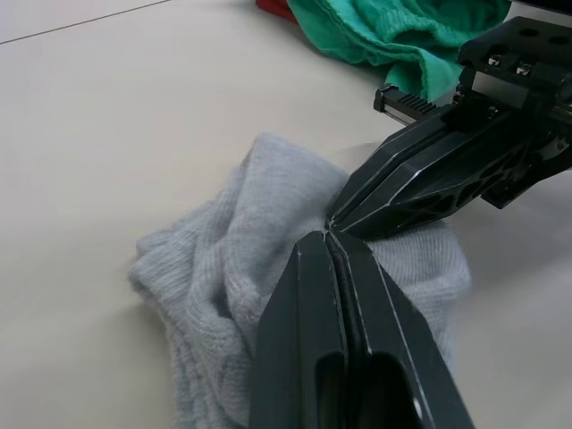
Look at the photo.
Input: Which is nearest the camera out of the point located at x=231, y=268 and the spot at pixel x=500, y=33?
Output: point located at x=231, y=268
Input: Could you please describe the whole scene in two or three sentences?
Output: A piece of grey fabric lies bunched up on a pale, smooth surface, with black robotic gripper parts touching it. At the top of the view there is a crumpled green cloth, with a bit of something red beside it.
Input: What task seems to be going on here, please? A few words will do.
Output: Handling or folding cloth
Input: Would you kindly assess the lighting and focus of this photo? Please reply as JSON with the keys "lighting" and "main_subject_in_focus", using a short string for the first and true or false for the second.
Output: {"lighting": "soft and fairly even", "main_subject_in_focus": true}
